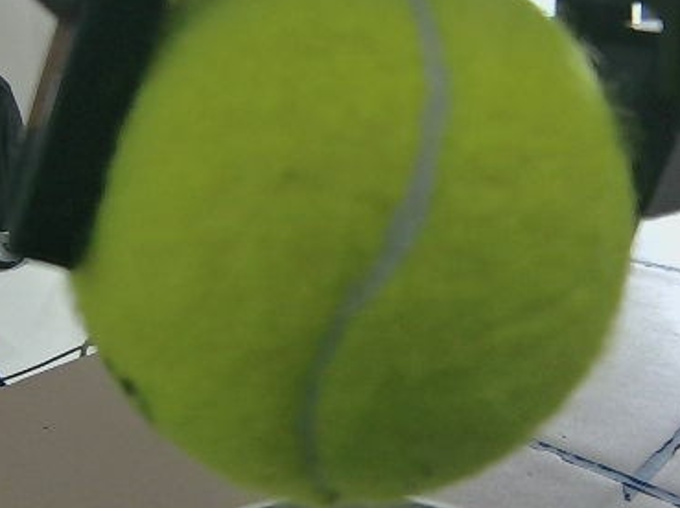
Query: For this image, determine the depth of pixel [201, 161]. I need it in cm. Format: JSON
Result: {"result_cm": 11.1}
Query: Would you say pixel [23, 177] lies more than 9 centimetres from where the camera is? Format: JSON
Result: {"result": true}
Query: What's the spatial distance between pixel [126, 74] and pixel [422, 219], in cm? Format: JSON
Result: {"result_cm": 4.4}
Query: Checking: how far is pixel [599, 289] from my camera right now, in cm? Format: JSON
Result: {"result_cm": 12.4}
Query: So how far away from us is pixel [231, 150] in this picture, in cm? Format: JSON
Result: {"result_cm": 11.0}
Query: What's the depth of pixel [422, 219] in this frame, in cm? Format: JSON
Result: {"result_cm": 11.3}
Query: Give the depth of pixel [126, 74] relative to the camera. I need it in cm. Format: JSON
Result: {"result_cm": 11.2}
